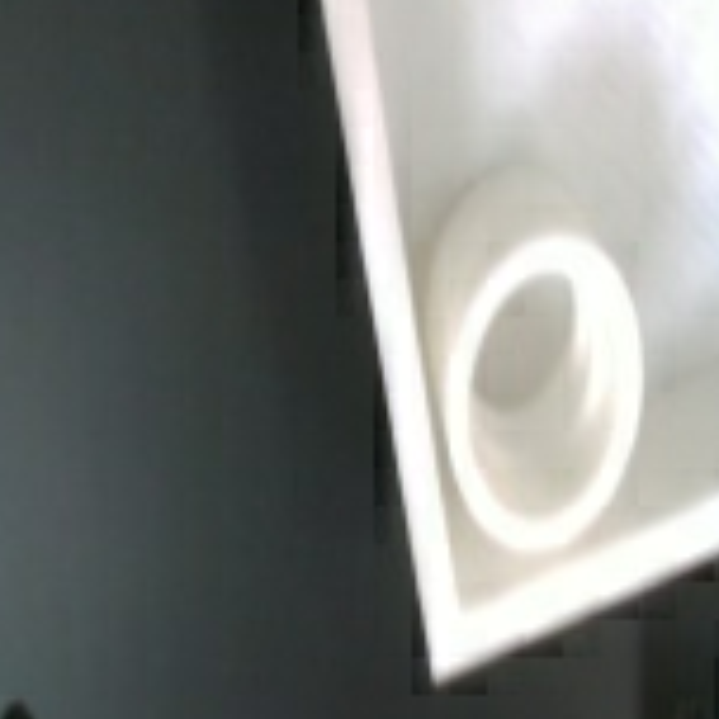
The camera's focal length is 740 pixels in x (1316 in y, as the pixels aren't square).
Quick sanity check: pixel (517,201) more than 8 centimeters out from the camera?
Yep.
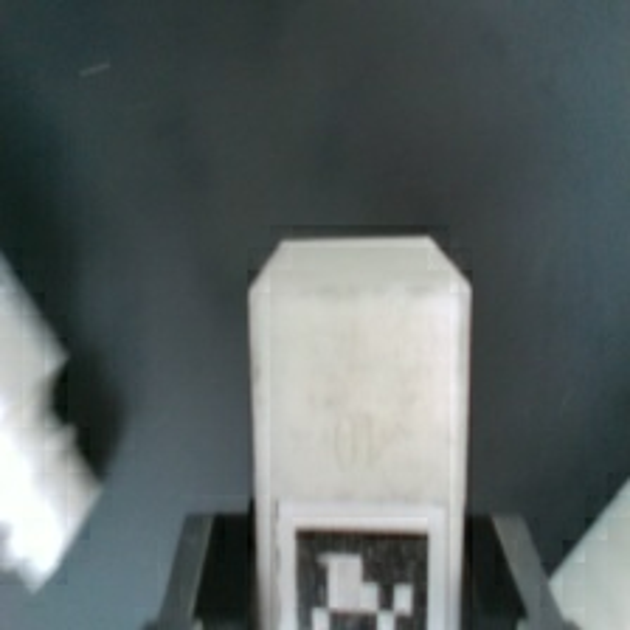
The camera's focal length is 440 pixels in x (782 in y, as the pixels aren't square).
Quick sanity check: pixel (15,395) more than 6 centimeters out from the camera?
Yep.
